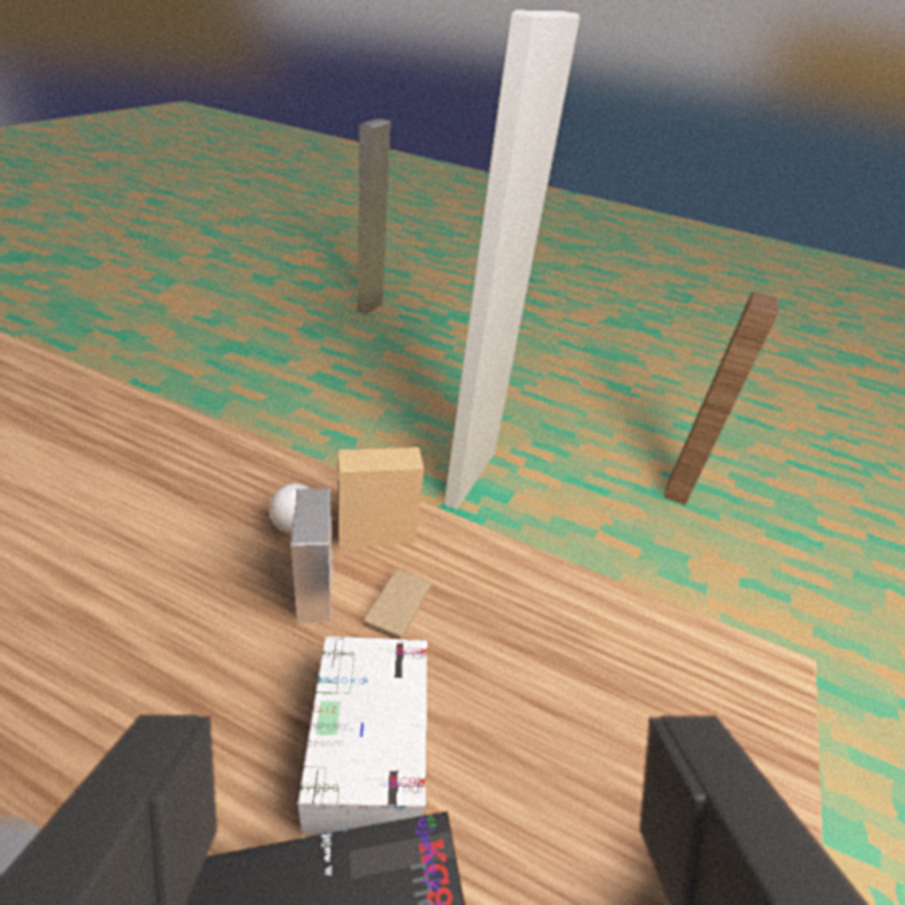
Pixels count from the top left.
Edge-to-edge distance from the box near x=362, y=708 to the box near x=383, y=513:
10.8 centimetres
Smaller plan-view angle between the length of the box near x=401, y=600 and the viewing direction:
17 degrees
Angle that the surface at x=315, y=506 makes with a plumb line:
90 degrees
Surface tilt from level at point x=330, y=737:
0 degrees
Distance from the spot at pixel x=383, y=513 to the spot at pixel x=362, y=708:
15.9 centimetres
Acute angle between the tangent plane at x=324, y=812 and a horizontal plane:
90 degrees
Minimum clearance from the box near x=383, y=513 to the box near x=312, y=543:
1.8 centimetres
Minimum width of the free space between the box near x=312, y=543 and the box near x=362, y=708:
3.9 centimetres
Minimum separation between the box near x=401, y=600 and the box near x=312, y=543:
2.3 centimetres
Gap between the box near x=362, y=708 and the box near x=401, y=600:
2.5 centimetres
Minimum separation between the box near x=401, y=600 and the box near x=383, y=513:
3.0 centimetres
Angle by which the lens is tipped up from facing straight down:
52 degrees
